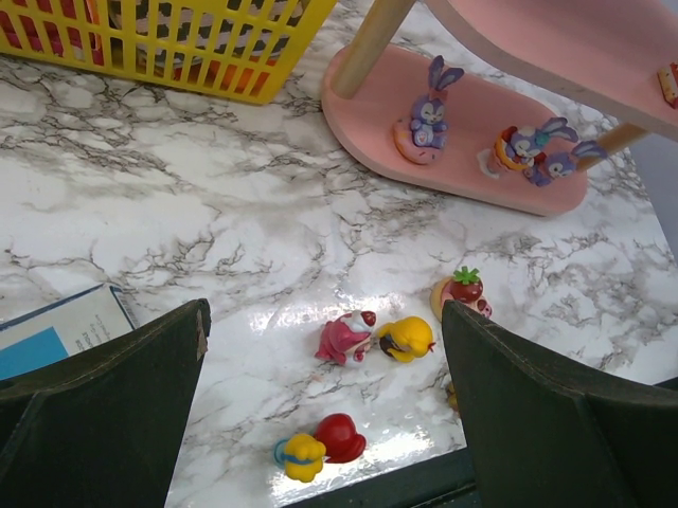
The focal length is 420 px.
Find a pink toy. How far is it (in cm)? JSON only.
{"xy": [344, 338], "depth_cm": 33.1}
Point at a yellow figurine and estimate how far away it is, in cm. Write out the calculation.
Location: (406, 339)
Edge pixels: (399, 320), (413, 359)
Size in pixels = sqrt((413 - 399)^2 + (359 - 320)^2) = 41 px
True size: about 3.6 cm
Distance from the camera = focal length * true size / size in pixels = 420 * 3.6 / 41 = 36.9 cm
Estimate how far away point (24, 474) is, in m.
0.065
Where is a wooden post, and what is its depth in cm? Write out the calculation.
Location: (368, 37)
Edge pixels: (356, 34), (382, 51)
Size in pixels = sqrt((382 - 356)^2 + (51 - 34)^2) = 31 px
True size: about 2.8 cm
Distance from the camera = focal length * true size / size in pixels = 420 * 2.8 / 31 = 37.9 cm
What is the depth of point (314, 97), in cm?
46.1
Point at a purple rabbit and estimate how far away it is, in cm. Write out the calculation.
Location: (427, 126)
Edge pixels: (423, 146), (443, 72)
Size in pixels = sqrt((443 - 423)^2 + (146 - 72)^2) = 77 px
True size: about 7.4 cm
Distance from the camera = focal length * true size / size in pixels = 420 * 7.4 / 77 = 40.4 cm
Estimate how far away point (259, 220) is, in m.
0.388
